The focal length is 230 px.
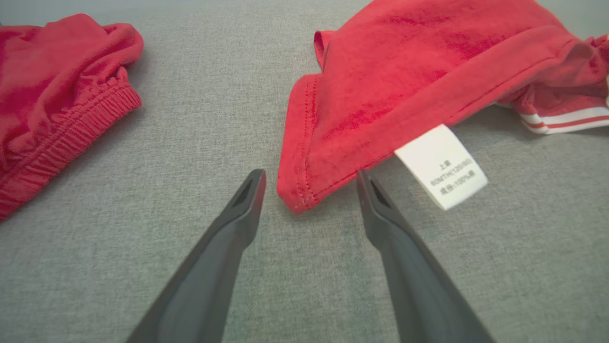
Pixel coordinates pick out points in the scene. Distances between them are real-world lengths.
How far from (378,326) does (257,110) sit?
144 millimetres

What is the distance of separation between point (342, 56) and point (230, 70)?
4.18 inches

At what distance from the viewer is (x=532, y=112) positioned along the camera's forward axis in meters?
0.144

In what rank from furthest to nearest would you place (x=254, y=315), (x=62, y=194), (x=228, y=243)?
(x=62, y=194), (x=254, y=315), (x=228, y=243)

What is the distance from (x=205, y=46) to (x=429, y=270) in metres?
0.246

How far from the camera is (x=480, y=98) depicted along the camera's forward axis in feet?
0.363

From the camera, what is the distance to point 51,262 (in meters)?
0.107

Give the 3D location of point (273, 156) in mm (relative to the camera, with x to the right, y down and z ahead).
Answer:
(-19, -5, 144)

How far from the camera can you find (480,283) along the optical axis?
110 mm

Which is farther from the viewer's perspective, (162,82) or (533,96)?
(162,82)

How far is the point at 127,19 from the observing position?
0.261 m

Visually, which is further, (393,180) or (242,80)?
(242,80)

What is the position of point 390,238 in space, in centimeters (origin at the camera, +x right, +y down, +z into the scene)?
(2.8, 2.4, 7.5)

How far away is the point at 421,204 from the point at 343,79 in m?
0.082

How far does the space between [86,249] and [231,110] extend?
0.372 ft

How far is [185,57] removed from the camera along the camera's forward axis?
0.206 m

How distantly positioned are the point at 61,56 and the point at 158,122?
86mm

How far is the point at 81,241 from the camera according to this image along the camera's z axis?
0.371 feet

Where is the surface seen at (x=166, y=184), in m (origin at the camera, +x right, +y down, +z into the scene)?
(-0.078, 0.011, 0.132)

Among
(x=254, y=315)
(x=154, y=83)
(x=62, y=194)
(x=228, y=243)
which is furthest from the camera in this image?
(x=154, y=83)

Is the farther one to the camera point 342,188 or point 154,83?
point 154,83

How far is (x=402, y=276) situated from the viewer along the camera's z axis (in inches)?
2.63

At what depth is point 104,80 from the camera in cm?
14.7
